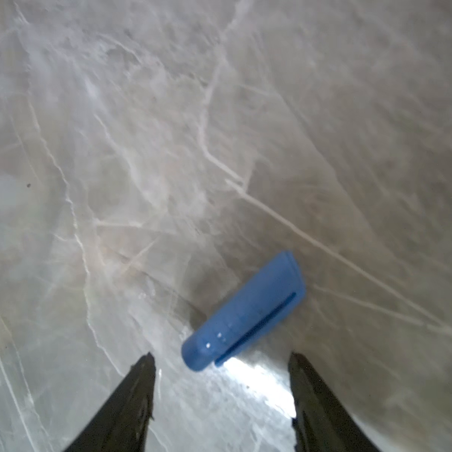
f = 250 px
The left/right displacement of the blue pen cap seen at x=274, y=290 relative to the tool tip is 2.0 centimeters to the right.
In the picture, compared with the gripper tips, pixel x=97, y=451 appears lower.
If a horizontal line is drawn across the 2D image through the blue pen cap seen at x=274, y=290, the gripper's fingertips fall below it.
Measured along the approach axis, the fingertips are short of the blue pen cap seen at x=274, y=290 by 1.0 centimeters.
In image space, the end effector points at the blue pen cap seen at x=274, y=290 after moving up.
